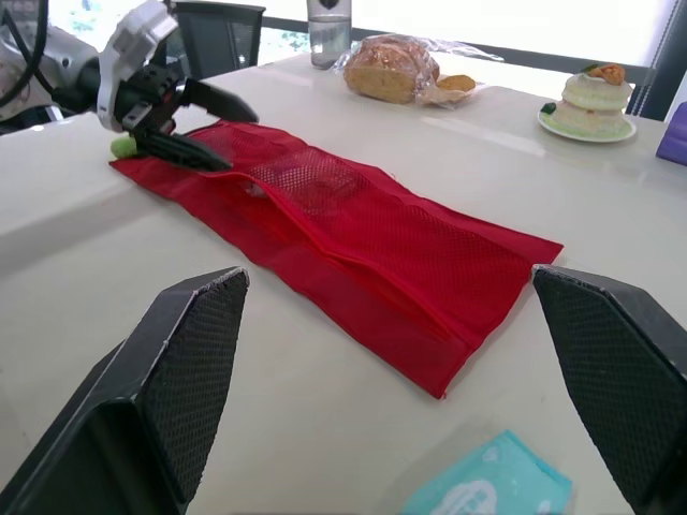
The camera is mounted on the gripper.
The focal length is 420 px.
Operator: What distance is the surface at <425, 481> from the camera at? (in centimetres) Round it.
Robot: around 21 centimetres
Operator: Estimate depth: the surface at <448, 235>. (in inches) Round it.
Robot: around 14 inches
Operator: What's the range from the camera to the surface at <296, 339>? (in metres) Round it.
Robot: around 0.29 metres
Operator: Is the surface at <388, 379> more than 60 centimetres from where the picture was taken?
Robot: no
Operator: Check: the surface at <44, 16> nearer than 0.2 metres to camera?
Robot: no
